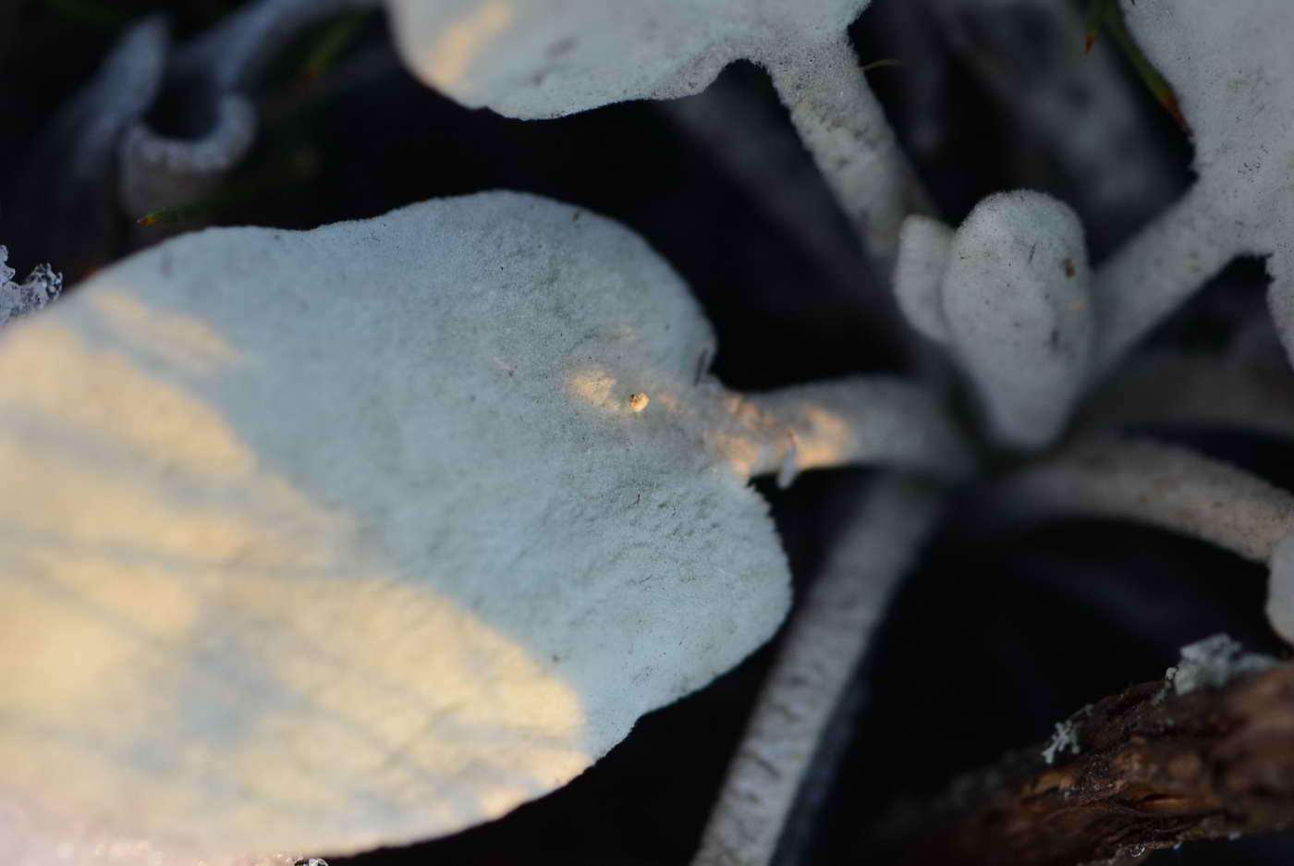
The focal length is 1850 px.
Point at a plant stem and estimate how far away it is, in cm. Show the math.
Location: (844, 429)
Endpoints: (730, 426), (960, 433)
Span in pixels = √((960 − 730)² + (433 − 426)²) = 230 px
Actual span ≈ 1.0 cm
Depth = focal length × actual span / span in pixels = 1850 × 1.0 / 230 = 8.0 cm
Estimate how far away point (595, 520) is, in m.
0.069
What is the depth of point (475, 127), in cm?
9.7
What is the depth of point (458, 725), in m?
0.066
